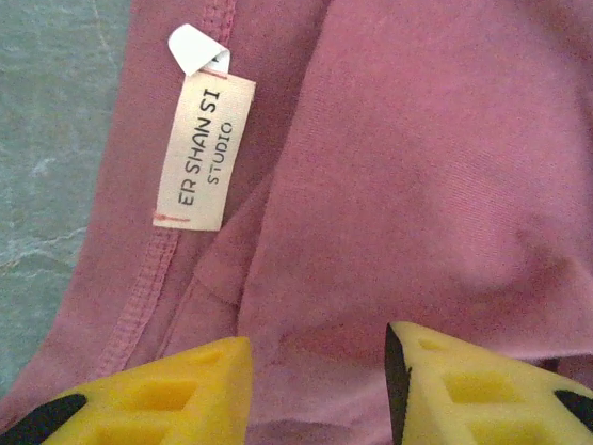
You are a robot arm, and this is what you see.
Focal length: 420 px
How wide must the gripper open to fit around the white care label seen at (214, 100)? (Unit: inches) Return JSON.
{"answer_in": 0.6}

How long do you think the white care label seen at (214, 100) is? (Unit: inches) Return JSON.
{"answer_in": 1.6}

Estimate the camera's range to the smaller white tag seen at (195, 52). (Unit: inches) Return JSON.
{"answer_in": 3.9}

